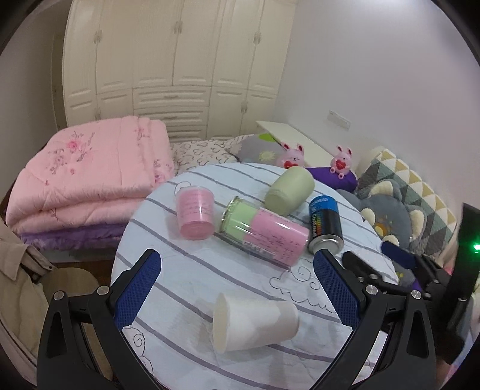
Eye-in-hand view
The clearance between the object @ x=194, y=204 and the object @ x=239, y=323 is 4.4 inches.
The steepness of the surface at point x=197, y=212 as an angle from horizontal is 15 deg.
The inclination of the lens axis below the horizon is 38 deg.
